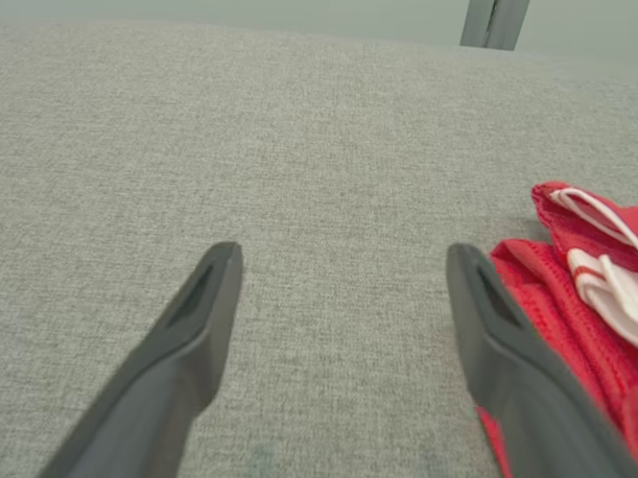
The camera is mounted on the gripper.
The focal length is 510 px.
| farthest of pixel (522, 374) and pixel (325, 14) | pixel (325, 14) |
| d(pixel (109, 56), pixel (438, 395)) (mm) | 289 |
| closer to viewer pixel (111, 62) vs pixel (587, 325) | pixel (587, 325) |
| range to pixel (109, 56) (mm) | 323 |
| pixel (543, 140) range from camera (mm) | 268 |
